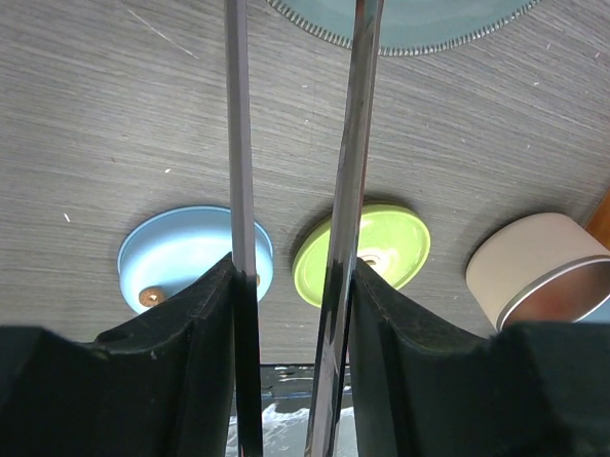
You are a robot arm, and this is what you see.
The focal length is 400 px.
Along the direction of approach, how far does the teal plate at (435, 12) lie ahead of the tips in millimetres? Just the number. 122
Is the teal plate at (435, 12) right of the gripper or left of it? right
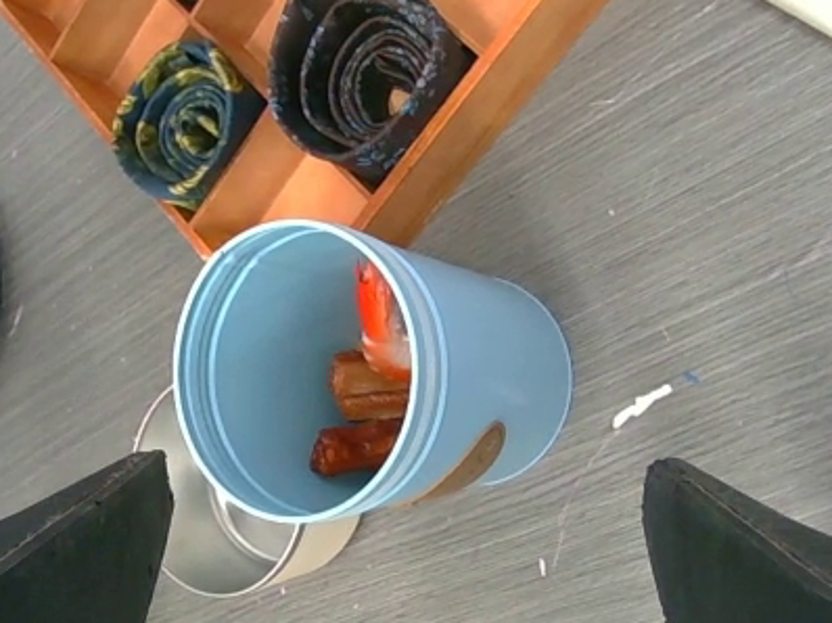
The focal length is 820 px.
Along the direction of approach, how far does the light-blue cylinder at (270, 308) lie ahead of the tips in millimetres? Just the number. 148
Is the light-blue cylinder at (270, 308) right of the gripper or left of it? left
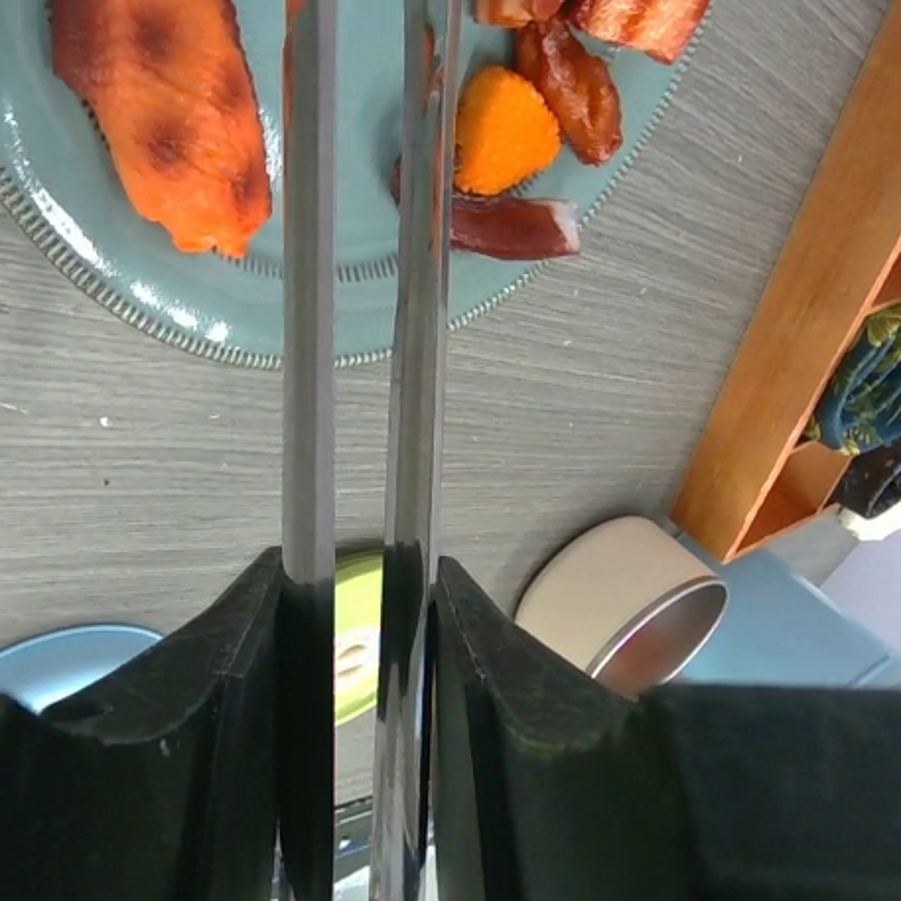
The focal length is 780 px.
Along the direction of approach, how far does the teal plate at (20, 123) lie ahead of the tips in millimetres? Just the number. 75
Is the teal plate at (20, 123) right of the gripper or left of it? left
